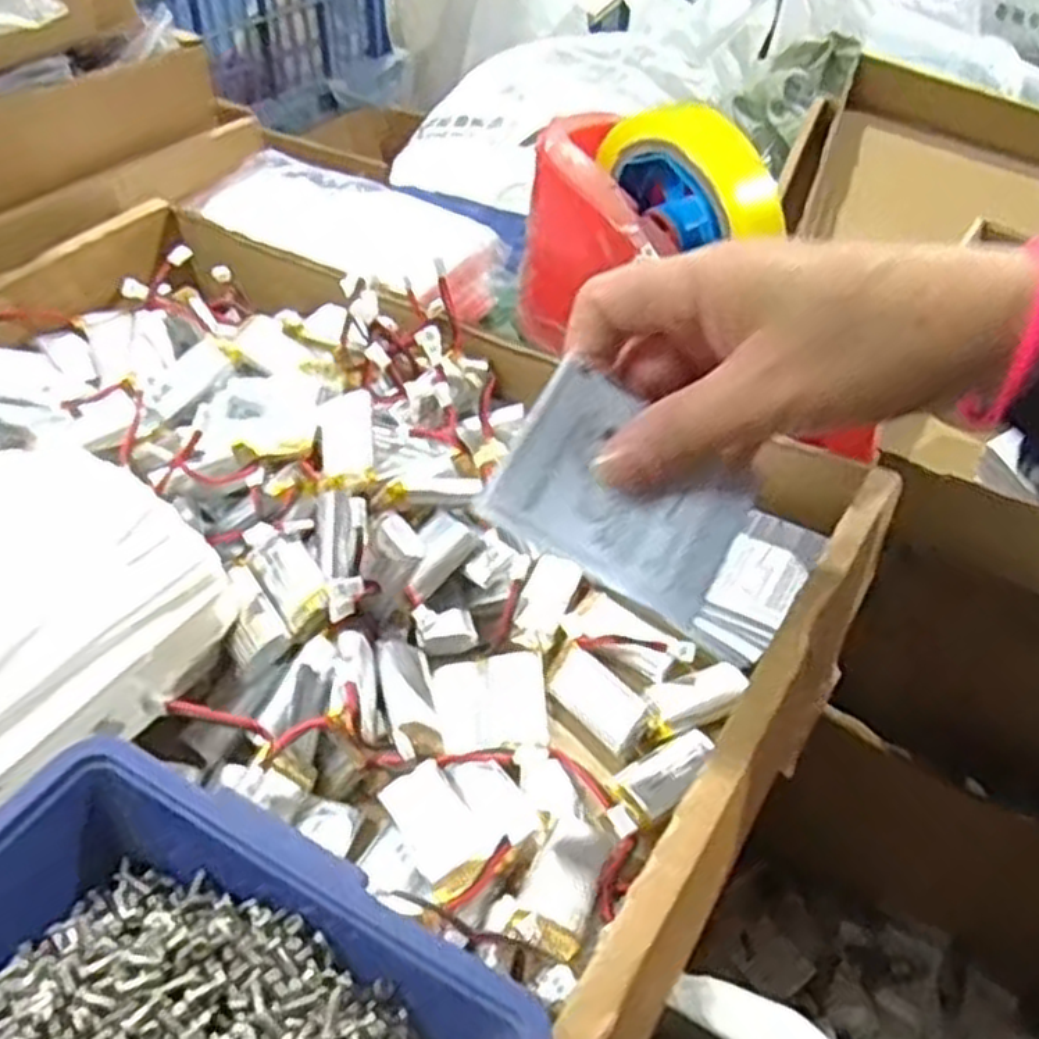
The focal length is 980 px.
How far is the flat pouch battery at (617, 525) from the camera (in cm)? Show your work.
Opposite edges: (517, 433), (727, 554)
Actual span ≈ 7.1 cm
Apparent span = √((727 − 517)² + (554 − 433)²) = 242 px
Depth = focal length × actual span ÷ apparent span = 980 × 7.1 ÷ 242 = 28.8 cm
